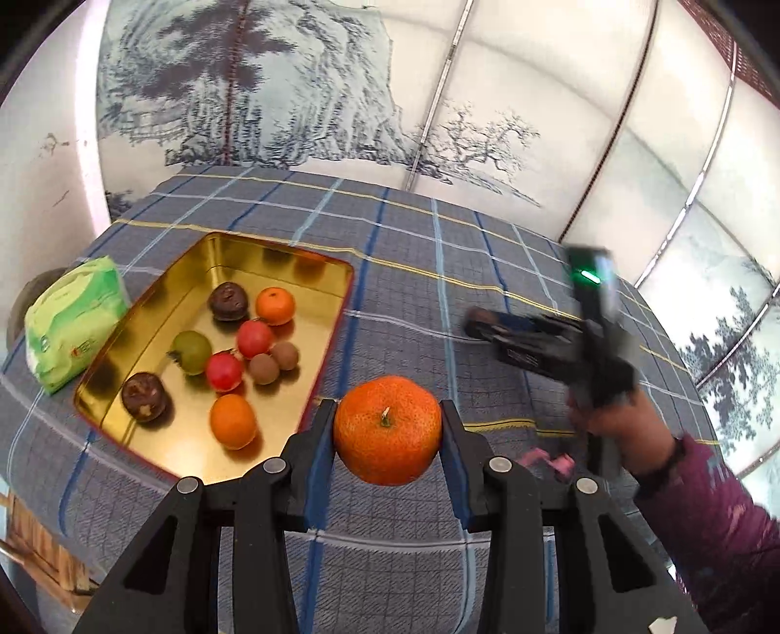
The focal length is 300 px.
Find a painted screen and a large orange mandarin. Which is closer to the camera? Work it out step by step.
Painted screen: at (293, 88), depth ~ 49.8 cm
Large orange mandarin: at (388, 429), depth ~ 9.4 cm
Depths: 9.4 < 49.8
Closer to the camera: large orange mandarin
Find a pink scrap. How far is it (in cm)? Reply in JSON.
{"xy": [563, 465], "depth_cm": 19.9}
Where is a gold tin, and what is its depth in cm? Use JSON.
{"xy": [293, 266], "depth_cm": 30.3}
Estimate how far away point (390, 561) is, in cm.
16.2
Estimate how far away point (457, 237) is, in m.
0.509
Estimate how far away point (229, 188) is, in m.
0.459
